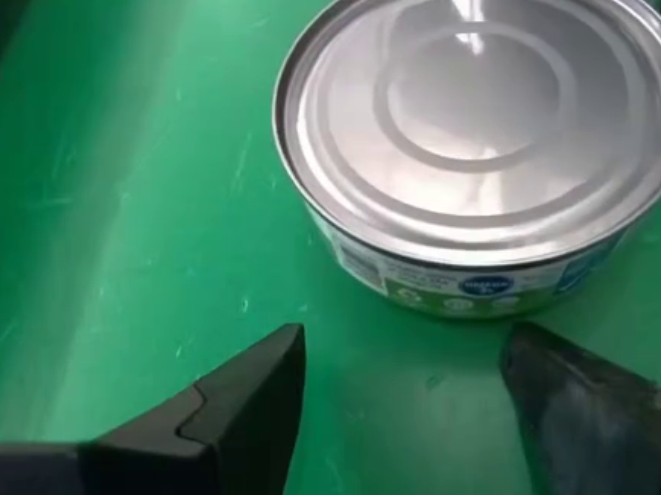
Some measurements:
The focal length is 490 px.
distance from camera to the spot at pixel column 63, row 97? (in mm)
147
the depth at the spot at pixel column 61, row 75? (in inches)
5.9
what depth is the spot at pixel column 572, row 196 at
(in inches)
3.1
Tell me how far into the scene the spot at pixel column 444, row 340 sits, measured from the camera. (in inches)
3.9
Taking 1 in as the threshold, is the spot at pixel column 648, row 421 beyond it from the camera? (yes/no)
Yes
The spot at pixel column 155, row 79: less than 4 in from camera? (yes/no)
No
